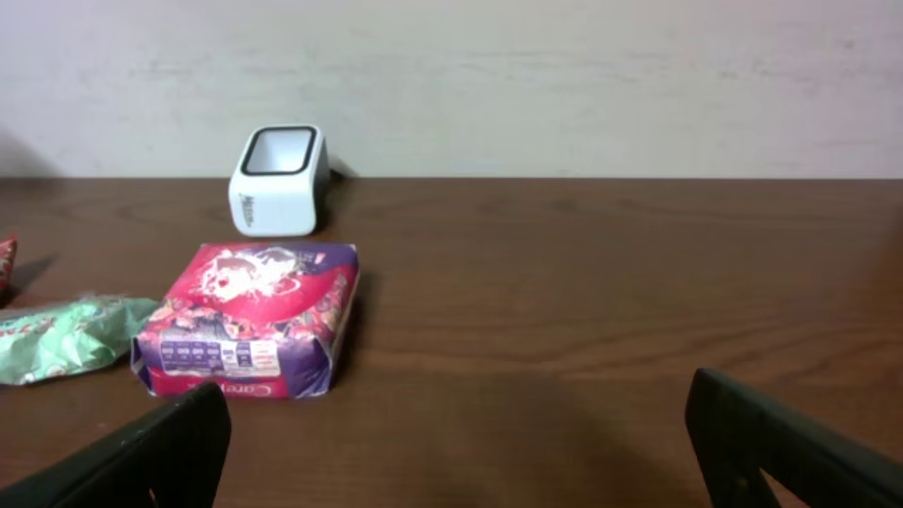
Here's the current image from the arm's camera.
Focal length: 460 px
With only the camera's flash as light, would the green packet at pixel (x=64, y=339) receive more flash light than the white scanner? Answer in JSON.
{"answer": "yes"}
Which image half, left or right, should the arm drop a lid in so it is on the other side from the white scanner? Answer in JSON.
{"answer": "right"}
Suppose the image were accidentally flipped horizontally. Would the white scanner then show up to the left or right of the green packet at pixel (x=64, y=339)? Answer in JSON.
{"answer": "left"}
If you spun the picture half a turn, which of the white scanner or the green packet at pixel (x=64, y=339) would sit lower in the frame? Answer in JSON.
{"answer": "the white scanner"}
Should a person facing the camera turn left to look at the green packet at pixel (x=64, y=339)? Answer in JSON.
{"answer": "no"}
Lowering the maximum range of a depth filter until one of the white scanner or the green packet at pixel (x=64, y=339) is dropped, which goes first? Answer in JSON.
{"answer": "the white scanner"}
